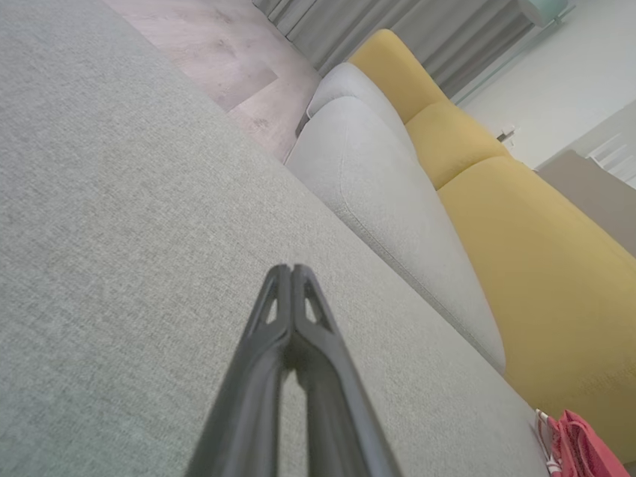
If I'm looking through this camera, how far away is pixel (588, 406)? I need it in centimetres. 73.0 centimetres
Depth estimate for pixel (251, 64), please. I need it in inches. 75.9 inches
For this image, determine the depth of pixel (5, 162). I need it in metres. 0.145 metres
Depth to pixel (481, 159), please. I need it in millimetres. 1668 millimetres
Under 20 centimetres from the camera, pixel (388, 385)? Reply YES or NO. NO
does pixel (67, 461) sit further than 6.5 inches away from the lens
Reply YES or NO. NO
